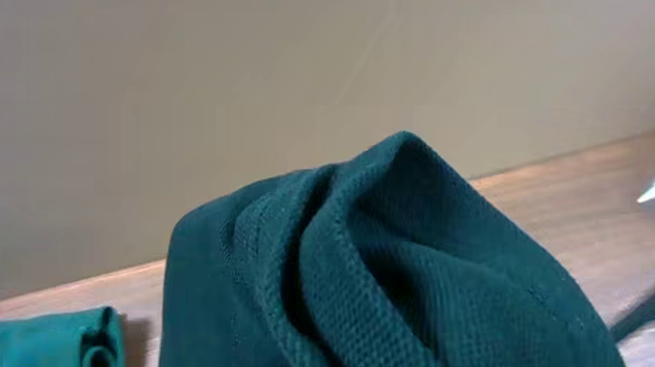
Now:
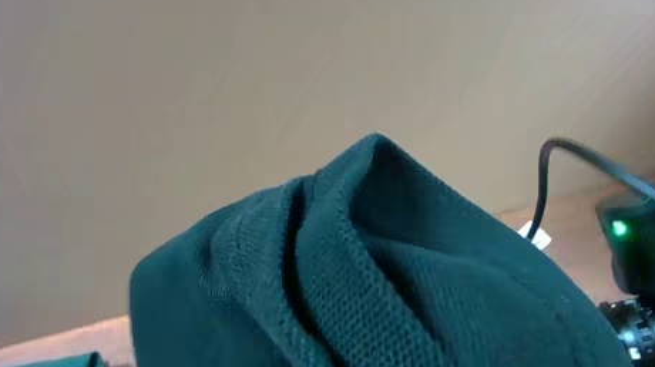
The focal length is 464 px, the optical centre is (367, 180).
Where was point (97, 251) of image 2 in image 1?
[105, 196]
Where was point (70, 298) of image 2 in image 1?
[82, 246]
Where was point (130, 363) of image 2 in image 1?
[150, 318]
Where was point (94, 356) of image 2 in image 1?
[108, 311]
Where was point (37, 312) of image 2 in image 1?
[49, 261]
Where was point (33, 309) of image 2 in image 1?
[44, 258]
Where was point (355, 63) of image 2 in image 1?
out of view
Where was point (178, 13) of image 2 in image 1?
out of view
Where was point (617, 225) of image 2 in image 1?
moved
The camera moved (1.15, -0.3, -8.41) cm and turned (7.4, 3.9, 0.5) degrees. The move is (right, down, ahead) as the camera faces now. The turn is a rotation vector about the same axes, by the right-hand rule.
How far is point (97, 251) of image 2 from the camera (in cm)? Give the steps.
Same point in image 1: (105, 196)
Lens distortion: small
With the camera's turn undone = (105, 196) rotated by (-7.4, -3.9, -0.5) degrees = (58, 261)
Shift in x = 58 - 97 = -39 px
Pixels from centre = 58 - 367 = -309 px
Depth = (focal length * move right - pixels from centre * move ahead) / shift = (464 * 1.15 - (-309) * (-8.41)) / (-39) = (533.6 - 2598.69) / (-39) = -2065.09 / (-39) = 53.0 cm
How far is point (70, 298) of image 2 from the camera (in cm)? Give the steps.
Same point in image 1: (82, 246)
Lens distortion: small
With the camera's turn undone = (82, 246) rotated by (-7.4, -3.9, -0.5) degrees = (28, 316)
Shift in x = 28 - 70 = -42 px
Pixels from centre = 28 - 367 = -339 px
Depth = (focal length * move right - pixels from centre * move ahead) / shift = (464 * 1.15 - (-339) * (-8.41)) / (-42) = (533.6 - 2850.99) / (-42) = -2317.39 / (-42) = 55.2 cm
